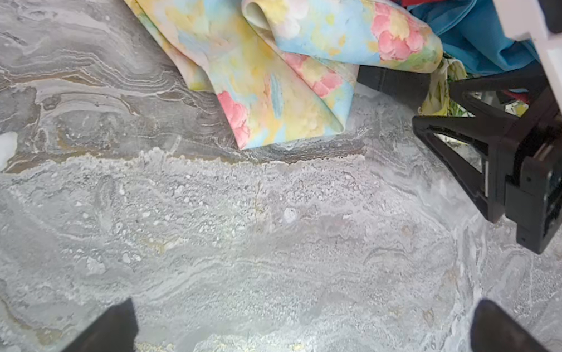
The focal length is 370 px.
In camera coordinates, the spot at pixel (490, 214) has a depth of 23.3 cm.
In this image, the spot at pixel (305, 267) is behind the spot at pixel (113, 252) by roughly 6.1 cm.
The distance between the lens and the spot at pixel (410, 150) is 34.8 cm.
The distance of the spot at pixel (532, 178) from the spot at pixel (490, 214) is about 5.4 cm.
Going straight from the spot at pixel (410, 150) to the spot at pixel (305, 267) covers 14.6 cm.
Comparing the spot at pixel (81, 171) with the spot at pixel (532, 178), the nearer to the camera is the spot at pixel (532, 178).
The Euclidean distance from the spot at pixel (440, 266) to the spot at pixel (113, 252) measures 27.8 cm.
